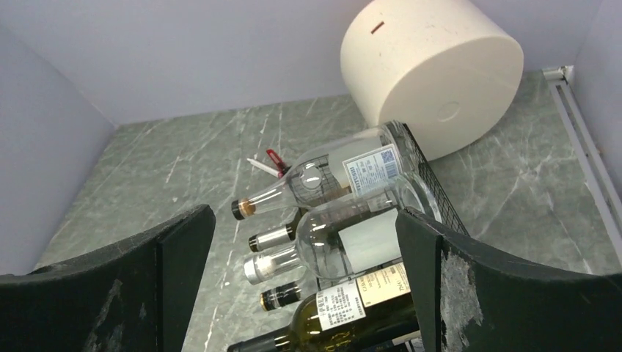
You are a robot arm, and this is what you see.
- Tell me which of the spot at pixel (x=197, y=182) and the spot at pixel (x=318, y=245) sits nearer to the lens.
- The spot at pixel (x=318, y=245)
- From where this photo was taken, how far away is the spot at pixel (x=4, y=190)?
- 27.6 inches
- Give me the range from the camera to the spot at pixel (x=493, y=56).
- 16.3 inches
- Guess how far the spot at pixel (x=596, y=166) is from the lens.
- 19.9 inches
- Taking depth into account, what's the distance between the spot at pixel (x=596, y=166) and the spot at pixel (x=318, y=245)?
- 18.8 inches
- From the camera's point of view, is the spot at pixel (x=208, y=279) more than 40 inches away? Answer yes or no.
- No
- how far away is the spot at pixel (x=531, y=41) from the camera in this shot
- 23.5 inches
